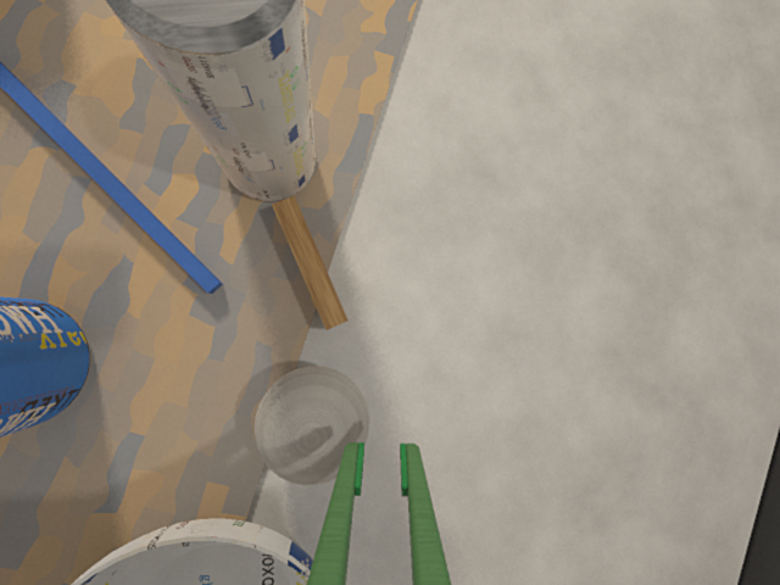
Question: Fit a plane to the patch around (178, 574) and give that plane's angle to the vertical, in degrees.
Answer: approx. 90 deg

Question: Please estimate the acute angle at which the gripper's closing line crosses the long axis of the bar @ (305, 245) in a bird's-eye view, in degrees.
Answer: approx. 65 deg

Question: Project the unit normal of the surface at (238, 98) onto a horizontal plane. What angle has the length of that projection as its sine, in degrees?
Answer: approx. 90 deg

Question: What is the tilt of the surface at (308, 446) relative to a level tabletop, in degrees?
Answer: approx. 8 deg

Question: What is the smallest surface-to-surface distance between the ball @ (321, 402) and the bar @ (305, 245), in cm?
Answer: approx. 2 cm

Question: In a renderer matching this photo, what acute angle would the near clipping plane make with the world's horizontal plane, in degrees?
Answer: approx. 10 deg

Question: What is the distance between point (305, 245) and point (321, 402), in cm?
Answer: approx. 8 cm

